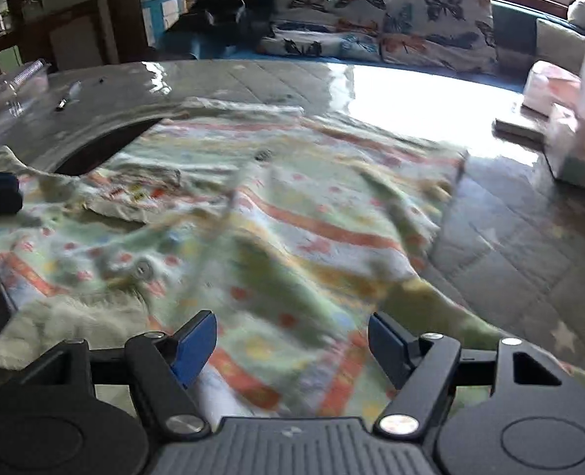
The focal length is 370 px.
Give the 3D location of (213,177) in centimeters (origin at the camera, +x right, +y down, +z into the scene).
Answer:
(-6.9, -5.2, 30.9)

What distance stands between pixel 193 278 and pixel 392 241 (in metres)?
0.128

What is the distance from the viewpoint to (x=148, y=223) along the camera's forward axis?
26.3 centimetres

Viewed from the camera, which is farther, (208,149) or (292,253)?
(208,149)

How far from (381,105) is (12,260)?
0.417m

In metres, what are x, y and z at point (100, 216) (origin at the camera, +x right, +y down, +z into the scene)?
(-0.163, -0.017, 0.279)

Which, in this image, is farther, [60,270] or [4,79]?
[4,79]

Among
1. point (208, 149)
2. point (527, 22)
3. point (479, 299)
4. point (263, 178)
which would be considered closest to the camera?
point (479, 299)

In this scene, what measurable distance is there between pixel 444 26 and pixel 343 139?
1.558 m

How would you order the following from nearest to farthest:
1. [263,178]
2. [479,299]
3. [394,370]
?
[394,370]
[479,299]
[263,178]

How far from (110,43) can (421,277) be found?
285.9 cm

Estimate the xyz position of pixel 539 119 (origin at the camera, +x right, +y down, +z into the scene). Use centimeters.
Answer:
(32.4, -15.2, 37.8)

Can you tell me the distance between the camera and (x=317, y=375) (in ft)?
0.569

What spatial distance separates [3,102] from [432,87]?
708 mm

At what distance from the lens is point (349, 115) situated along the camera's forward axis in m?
0.388

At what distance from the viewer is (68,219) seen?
277mm

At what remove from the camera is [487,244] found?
0.780ft

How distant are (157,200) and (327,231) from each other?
0.146m

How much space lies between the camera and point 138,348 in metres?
0.083

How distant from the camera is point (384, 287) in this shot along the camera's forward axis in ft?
0.673

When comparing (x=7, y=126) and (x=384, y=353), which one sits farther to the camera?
(x=7, y=126)

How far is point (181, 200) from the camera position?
0.287m

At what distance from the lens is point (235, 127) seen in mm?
378
